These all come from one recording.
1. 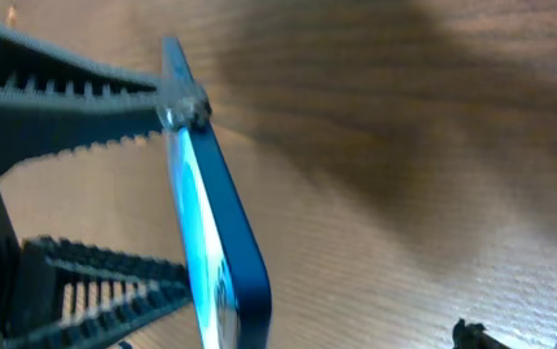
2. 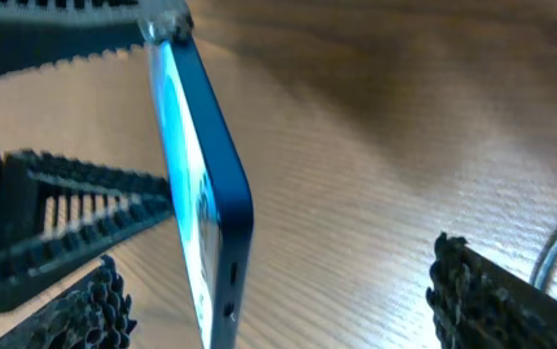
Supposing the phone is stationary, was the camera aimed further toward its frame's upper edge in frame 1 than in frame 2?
Yes
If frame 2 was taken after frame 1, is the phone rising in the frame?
Yes
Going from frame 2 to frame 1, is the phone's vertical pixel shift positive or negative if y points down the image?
Positive
